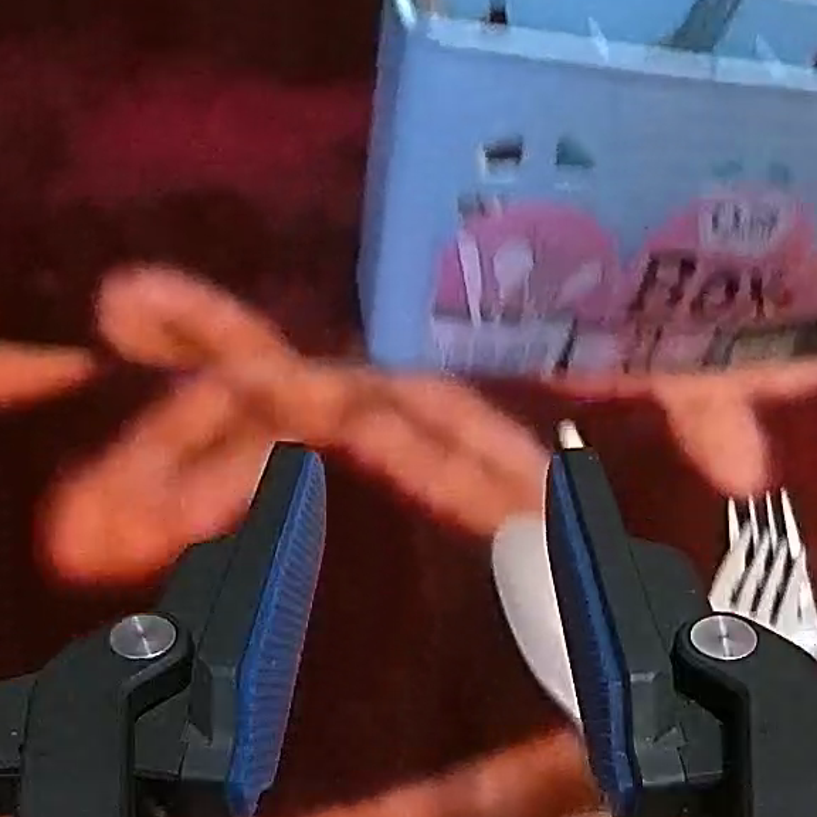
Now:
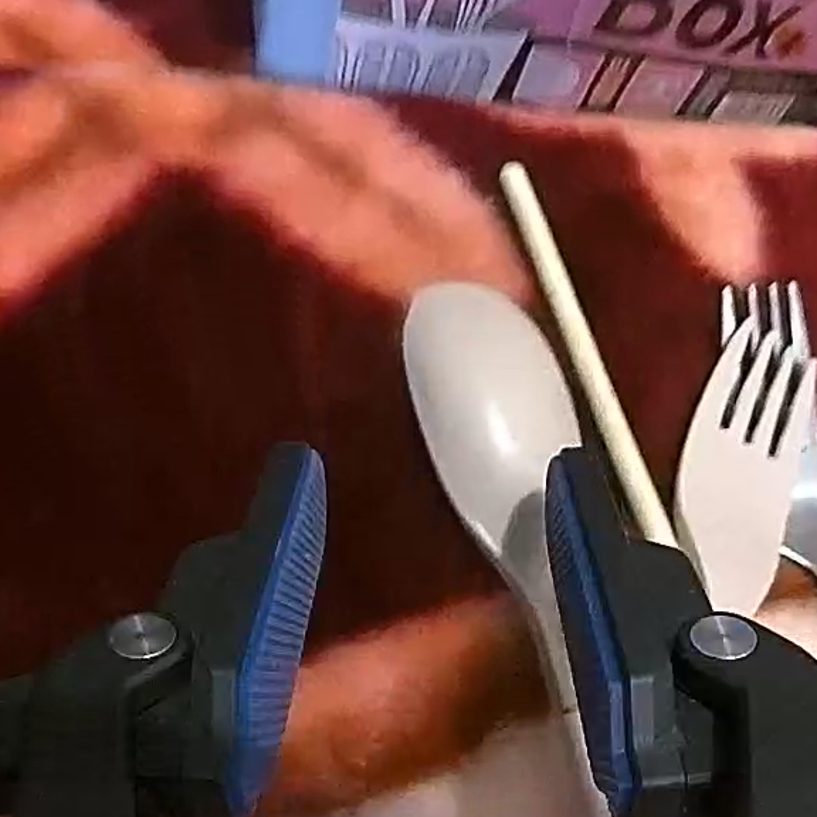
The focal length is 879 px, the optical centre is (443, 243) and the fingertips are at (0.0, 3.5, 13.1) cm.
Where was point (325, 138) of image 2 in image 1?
[427, 414]
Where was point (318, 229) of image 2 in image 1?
[426, 483]
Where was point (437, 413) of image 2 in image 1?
[519, 611]
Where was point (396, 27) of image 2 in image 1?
[475, 326]
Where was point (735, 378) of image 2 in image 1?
[740, 569]
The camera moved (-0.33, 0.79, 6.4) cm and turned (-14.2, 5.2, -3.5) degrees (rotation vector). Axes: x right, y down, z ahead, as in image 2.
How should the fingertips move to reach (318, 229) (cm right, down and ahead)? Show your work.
In image 1: (426, 483)
Lens distortion: too large to triangulate
Depth by eye ~ 16.5 cm
Right of the camera = (x - centre x) * depth / focal length = (318 - 443) * 16.5 / 879 = -2.3 cm
Down from the camera = (y - centre y) * depth / focal length = (229 - 243) * 16.5 / 879 = -0.3 cm
Offset = (right, down, depth) - fingertips = (-2.3, -0.3, 16.5) - (0.0, 3.5, 13.1) = (-2.3, -3.8, 3.4) cm
Would closing now pinch that exact spot? no
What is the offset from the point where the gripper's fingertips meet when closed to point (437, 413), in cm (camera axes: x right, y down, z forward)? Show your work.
In image 1: (519, 611)
Lens distortion: too large to triangulate
Depth by eye ~ 14.3 cm
Right of the camera = (x - centre x) * depth / focal length = (437 - 443) * 14.3 / 879 = -0.1 cm
Down from the camera = (y - centre y) * depth / focal length = (413 - 243) * 14.3 / 879 = 2.8 cm
Offset = (right, down, depth) - fingertips = (-0.1, 2.8, 14.3) - (0.0, 3.5, 13.1) = (-0.1, -0.7, 1.2) cm
Would closing now pinch that exact spot? maybe
